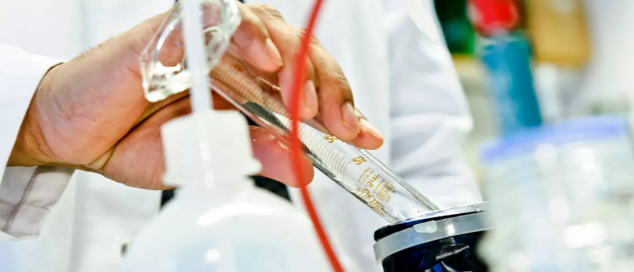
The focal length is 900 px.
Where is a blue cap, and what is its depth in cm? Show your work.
Pixel: (555, 136)
Endpoints: (480, 152), (626, 121)
Apparent size = √((626 - 480)² + (152 - 121)²) = 149 px
Physical size ≈ 12.0 cm
Distance = focal length × physical size / apparent size = 900 × 12.0 / 149 = 72.5 cm
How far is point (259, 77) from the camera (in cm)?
94.2
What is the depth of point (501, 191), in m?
0.759
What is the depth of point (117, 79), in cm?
91.6
